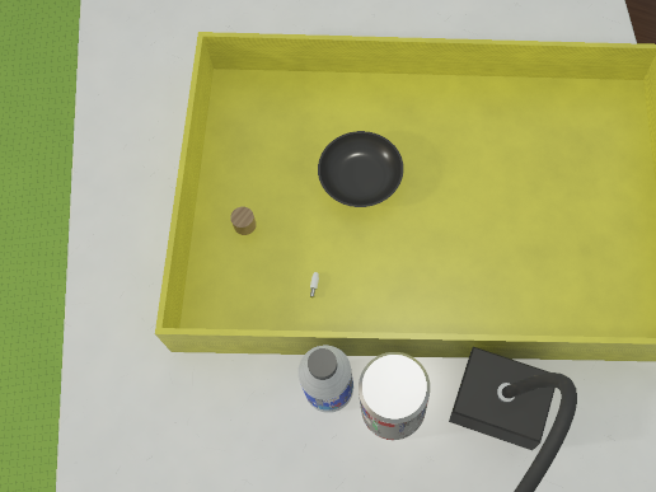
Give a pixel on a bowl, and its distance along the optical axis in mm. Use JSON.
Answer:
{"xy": [360, 169], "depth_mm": 1049}

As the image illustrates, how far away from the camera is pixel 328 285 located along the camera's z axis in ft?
3.27

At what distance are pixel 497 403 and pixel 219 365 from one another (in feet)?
1.06

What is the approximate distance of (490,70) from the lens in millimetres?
1084

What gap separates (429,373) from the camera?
95.0 cm

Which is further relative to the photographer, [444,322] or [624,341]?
[444,322]

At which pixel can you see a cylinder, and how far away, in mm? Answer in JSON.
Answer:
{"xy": [243, 220], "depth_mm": 1011}

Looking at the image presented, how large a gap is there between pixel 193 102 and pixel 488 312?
44.3 centimetres

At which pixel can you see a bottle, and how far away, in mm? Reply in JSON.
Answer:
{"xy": [326, 378], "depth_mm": 844}

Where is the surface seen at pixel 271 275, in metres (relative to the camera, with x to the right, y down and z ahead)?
(-0.068, 0.035, 1.006)

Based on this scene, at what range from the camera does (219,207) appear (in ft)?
3.43

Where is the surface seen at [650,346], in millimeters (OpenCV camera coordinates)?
(356, 112, 877)

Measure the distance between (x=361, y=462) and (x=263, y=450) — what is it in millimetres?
110

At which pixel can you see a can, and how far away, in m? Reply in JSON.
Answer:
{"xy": [393, 396], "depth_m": 0.832}

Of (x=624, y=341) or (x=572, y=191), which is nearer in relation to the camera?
(x=624, y=341)

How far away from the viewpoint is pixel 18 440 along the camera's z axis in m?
1.71

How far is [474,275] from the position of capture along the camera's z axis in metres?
0.99

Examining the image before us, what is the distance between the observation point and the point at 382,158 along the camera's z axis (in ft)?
3.45

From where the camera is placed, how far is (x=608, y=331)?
0.95 metres

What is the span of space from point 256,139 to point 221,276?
193 millimetres
